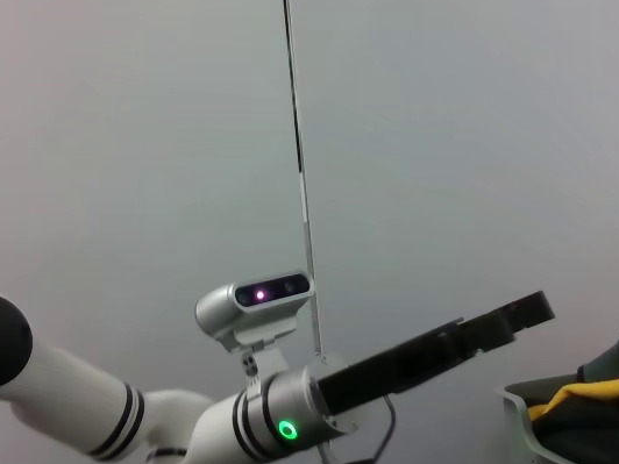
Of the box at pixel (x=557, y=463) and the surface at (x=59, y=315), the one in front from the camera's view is the box at pixel (x=557, y=463).
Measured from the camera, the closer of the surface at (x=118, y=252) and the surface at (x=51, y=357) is the surface at (x=51, y=357).
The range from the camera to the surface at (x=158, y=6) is 76.0cm.
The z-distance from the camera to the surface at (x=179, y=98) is 75.8cm.
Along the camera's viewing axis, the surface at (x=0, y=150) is 74.0cm out.
